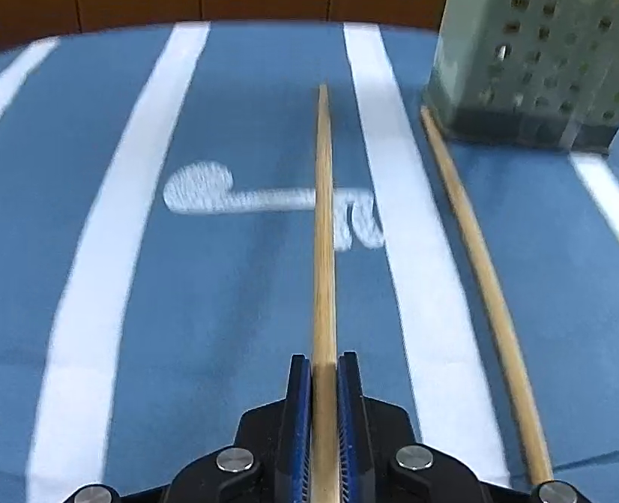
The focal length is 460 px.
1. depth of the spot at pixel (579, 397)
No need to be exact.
Measured from the camera, the spot at pixel (579, 397) is 15 cm away.
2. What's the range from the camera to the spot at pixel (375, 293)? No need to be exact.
The spot at pixel (375, 293) has a depth from the camera of 18 cm.
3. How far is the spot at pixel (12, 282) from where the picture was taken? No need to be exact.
The camera sees the spot at pixel (12, 282) at a depth of 17 cm.
